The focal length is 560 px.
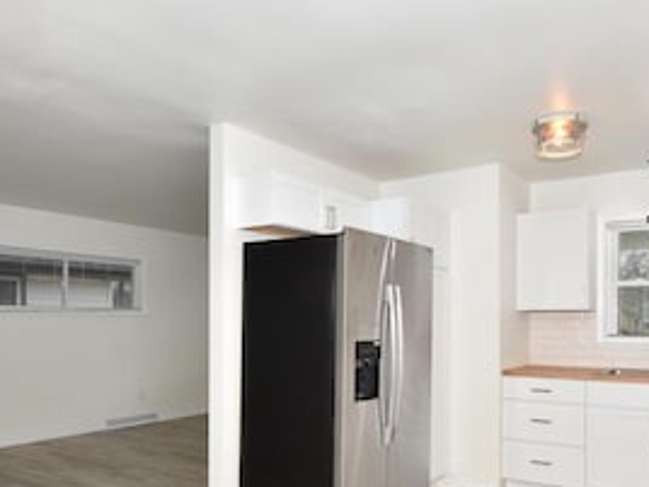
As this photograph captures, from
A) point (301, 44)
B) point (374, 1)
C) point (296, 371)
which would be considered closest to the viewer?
point (374, 1)

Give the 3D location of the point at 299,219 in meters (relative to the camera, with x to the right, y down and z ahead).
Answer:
(-0.11, -0.12, 3.57)

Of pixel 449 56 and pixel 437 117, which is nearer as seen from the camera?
pixel 449 56

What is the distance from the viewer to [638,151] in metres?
3.70

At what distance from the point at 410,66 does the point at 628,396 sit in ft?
8.31

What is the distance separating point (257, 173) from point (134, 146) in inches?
42.6

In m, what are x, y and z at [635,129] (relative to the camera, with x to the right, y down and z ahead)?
(1.93, -0.68, 3.30)

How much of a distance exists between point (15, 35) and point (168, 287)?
5377mm

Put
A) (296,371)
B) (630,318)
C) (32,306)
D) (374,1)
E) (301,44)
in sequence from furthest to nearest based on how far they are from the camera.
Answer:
(32,306)
(630,318)
(296,371)
(301,44)
(374,1)

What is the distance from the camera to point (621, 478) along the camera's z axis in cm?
334

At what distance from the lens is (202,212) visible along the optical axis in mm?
6566

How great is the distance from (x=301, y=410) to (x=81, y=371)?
4.55 meters

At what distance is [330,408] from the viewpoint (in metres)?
2.97

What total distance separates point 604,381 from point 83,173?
4363 millimetres

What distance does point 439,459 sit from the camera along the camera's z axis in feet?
13.2

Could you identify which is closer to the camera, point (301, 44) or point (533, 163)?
point (301, 44)

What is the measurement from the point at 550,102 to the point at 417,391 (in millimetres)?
1882

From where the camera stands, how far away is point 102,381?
6.96 m

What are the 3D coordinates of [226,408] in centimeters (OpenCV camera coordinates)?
(-55, 101, 339)

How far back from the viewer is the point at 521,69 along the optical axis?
103 inches

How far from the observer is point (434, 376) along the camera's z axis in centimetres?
411

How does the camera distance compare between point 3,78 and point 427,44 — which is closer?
point 427,44

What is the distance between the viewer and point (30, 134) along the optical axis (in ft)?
13.5
